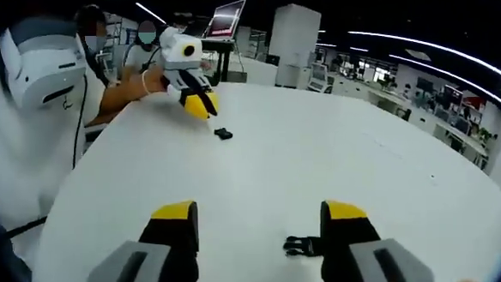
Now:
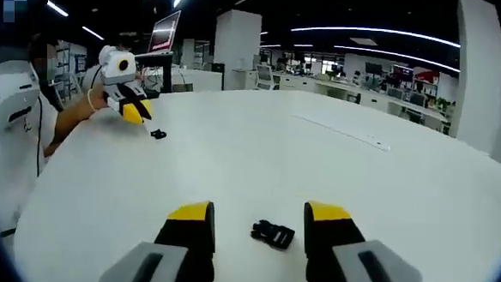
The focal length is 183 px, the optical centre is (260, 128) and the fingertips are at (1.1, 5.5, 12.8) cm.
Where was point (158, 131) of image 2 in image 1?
[223, 130]
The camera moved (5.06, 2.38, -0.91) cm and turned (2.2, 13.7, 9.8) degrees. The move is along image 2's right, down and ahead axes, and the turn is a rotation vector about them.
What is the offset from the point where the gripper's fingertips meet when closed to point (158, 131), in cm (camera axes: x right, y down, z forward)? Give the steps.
Match in image 1: (223, 130)
Lens distortion: too large to triangulate
Depth by eye ≈ 29.0 cm
Right of the camera ≈ -18.2 cm
Down from the camera ≈ 0.5 cm
From the fingertips = (right, down, depth) − fingertips = (-18.2, 0.5, 29.0) − (1.1, 5.5, 12.8) = (-19.3, -5.0, 16.2) cm
Would the fingertips close on that exact spot? no
